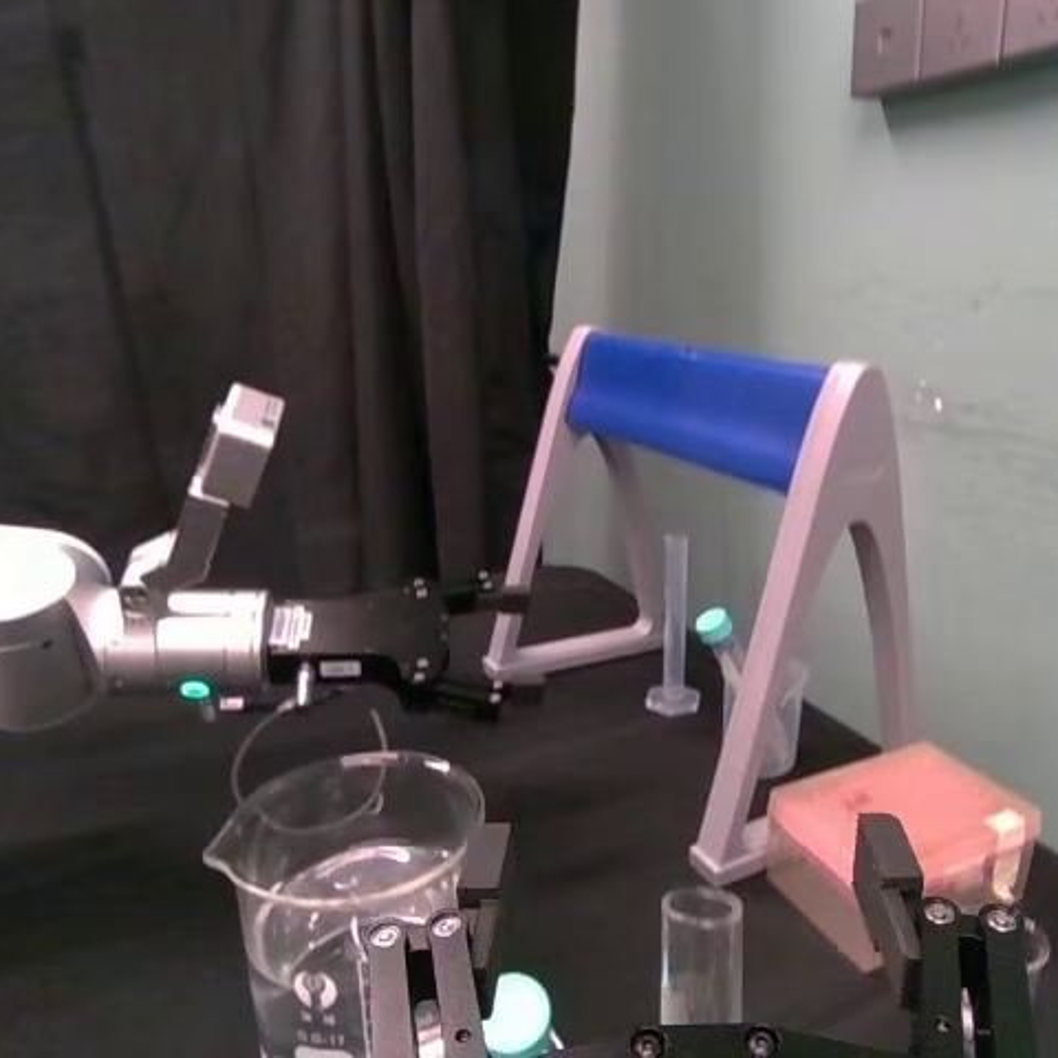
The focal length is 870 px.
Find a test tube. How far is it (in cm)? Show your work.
Location: (702, 920)
Opposite edges: (662, 955), (741, 955)
Span in the image = 741 - 662 = 79 px
Physical span ≈ 1.7 cm
Distance = focal length * physical span / span in the image = 870 * 1.7 / 79 = 18.7 cm
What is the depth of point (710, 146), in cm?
111.0
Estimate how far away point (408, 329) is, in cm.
108.0
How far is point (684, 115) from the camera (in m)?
1.148
